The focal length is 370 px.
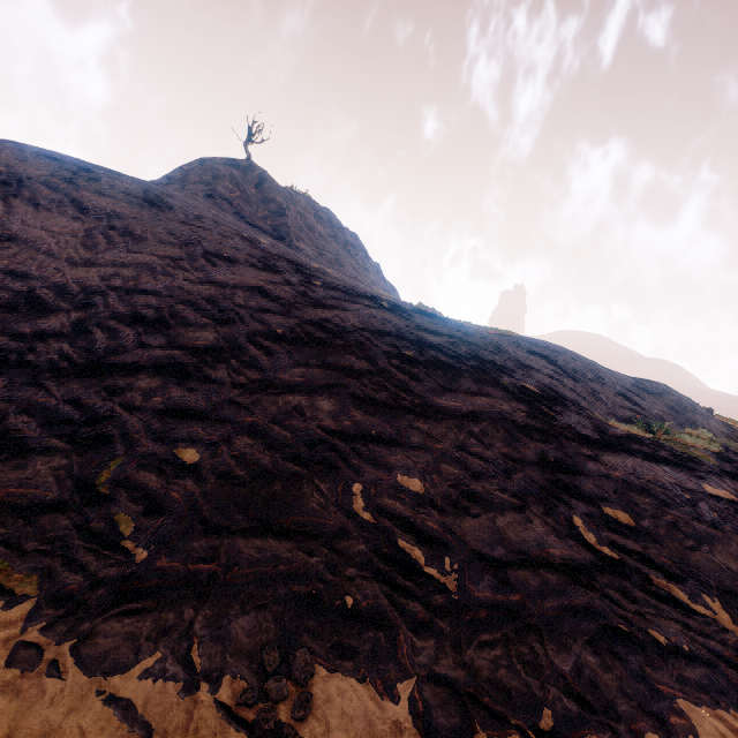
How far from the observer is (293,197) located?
29312 millimetres

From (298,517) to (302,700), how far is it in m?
1.81

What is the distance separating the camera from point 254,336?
8055mm

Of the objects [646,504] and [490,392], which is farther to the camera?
[490,392]

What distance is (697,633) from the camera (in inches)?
146

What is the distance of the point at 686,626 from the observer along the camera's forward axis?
377 cm

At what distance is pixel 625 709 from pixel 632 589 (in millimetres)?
1524

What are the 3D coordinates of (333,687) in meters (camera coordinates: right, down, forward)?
(-0.26, 2.35, 2.72)

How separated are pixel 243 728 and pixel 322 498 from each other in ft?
7.59

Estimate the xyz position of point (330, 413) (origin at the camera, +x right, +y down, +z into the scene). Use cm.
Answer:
(-65, 75, 622)

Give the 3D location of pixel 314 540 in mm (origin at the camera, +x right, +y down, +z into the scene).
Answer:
(-591, 1848, 3982)

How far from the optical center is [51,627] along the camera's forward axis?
9.23 ft

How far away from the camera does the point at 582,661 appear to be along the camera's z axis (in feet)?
10.5

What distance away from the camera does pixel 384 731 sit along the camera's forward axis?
8.32ft

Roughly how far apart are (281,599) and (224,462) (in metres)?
2.07

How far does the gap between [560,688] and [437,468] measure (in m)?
2.78

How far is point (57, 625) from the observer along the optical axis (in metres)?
2.84

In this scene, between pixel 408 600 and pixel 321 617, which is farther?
pixel 408 600

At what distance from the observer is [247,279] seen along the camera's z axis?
10.6 meters

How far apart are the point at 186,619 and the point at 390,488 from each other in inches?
104

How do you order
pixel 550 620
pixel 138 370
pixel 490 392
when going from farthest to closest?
pixel 490 392 → pixel 138 370 → pixel 550 620

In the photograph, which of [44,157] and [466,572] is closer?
[466,572]

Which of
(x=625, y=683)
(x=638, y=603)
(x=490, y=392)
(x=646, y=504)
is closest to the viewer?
(x=625, y=683)
